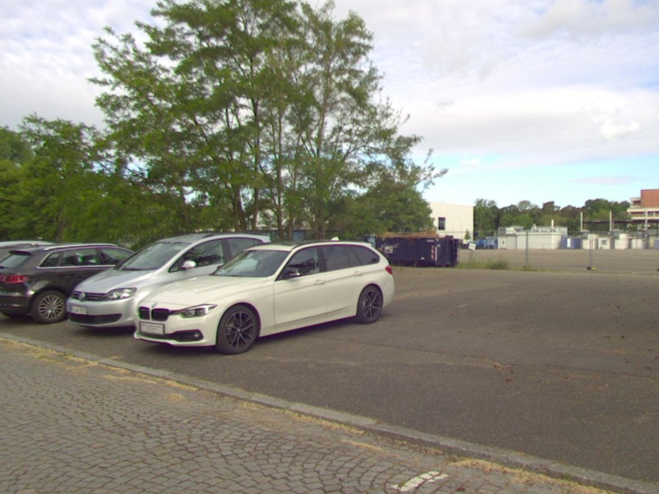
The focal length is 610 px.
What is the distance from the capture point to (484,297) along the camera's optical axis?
13651 millimetres

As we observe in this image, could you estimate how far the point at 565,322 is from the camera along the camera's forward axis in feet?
32.3

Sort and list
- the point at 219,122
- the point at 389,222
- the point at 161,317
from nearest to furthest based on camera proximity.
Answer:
the point at 161,317 < the point at 219,122 < the point at 389,222

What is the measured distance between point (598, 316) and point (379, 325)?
3.92 metres

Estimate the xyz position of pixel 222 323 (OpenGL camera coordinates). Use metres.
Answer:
(-1.39, -0.99, -8.39)

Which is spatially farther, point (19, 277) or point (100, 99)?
point (100, 99)

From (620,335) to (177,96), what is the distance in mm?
14534

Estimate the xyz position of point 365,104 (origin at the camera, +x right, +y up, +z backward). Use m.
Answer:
(1.38, 5.20, -22.72)

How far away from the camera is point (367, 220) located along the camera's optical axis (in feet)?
79.8

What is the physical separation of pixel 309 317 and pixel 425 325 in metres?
2.03

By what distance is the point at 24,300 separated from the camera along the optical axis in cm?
1185

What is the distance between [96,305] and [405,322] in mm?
4976

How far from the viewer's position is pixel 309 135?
2191cm

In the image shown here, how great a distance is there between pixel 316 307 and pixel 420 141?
1435 cm

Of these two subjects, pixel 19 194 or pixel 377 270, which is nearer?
pixel 377 270

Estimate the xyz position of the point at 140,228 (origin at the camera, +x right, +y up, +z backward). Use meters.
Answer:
(-5.43, 0.56, -18.74)

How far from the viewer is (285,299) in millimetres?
9067

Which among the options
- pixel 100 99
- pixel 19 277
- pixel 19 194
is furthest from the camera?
pixel 19 194

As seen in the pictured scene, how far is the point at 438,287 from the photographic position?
16412mm

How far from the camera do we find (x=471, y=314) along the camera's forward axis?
11145 millimetres

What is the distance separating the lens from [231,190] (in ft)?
57.1

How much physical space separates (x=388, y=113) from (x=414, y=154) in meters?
2.01
